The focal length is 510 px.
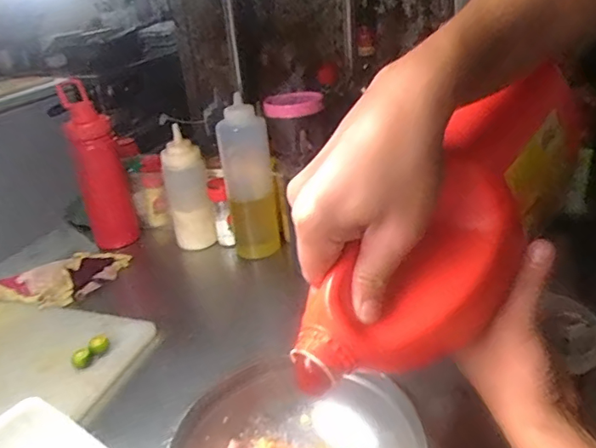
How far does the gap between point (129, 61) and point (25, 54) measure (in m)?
0.14

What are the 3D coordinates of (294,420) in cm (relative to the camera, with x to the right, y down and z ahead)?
(-0.3, 17.9, 46.5)

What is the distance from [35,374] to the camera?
0.57 m

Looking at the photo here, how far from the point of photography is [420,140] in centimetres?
28.3

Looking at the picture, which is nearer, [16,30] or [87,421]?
[87,421]

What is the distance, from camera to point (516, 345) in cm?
34.8

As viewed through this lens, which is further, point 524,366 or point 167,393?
point 167,393

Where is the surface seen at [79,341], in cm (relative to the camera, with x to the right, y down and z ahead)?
(-25.9, 13.8, 60.4)

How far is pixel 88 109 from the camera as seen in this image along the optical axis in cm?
78.5

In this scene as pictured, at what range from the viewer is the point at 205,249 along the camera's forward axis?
842 mm

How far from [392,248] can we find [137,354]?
0.40 meters

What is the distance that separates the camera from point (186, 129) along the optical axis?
96.9 cm

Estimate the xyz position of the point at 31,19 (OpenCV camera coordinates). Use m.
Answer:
(-0.278, -0.214, 0.534)

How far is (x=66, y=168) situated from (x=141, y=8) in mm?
420

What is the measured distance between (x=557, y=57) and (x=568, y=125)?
6.2 cm

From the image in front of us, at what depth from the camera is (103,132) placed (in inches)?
34.56

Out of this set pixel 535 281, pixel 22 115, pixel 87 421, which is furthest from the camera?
pixel 22 115

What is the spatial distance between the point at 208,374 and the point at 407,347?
284 millimetres

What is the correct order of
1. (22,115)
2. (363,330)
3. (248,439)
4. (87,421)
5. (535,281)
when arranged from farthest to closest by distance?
(22,115), (87,421), (248,439), (535,281), (363,330)

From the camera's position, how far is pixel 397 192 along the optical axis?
285mm

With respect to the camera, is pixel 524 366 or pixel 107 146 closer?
pixel 524 366

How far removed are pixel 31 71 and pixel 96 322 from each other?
32.4 cm

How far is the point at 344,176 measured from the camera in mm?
279
